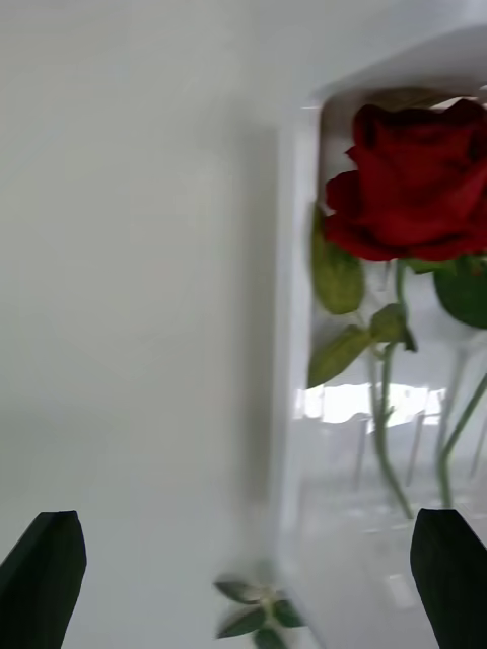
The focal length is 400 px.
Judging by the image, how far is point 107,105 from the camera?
0.214 m

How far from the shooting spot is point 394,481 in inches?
13.47

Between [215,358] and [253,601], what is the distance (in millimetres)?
264

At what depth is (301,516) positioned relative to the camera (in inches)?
13.56

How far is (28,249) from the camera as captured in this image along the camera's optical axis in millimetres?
236

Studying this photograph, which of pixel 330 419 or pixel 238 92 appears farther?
pixel 330 419

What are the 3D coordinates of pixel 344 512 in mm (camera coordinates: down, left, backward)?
(165, -94, -350)

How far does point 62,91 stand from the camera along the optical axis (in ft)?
0.686

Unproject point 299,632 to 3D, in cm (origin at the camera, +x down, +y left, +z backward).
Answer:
(31.2, -6.3, -40.0)

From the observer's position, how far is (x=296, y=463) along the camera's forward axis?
30.9 centimetres

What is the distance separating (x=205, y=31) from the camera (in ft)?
0.683

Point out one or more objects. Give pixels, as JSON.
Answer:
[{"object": "red flower", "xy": [416, 184]}]

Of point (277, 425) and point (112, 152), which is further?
point (277, 425)

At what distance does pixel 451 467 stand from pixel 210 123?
1.100 ft

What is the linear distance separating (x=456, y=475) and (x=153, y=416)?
0.880ft

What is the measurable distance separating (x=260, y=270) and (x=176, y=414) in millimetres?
121

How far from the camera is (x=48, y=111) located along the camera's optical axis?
0.211 meters

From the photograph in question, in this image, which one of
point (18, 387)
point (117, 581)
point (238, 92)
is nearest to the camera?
point (238, 92)
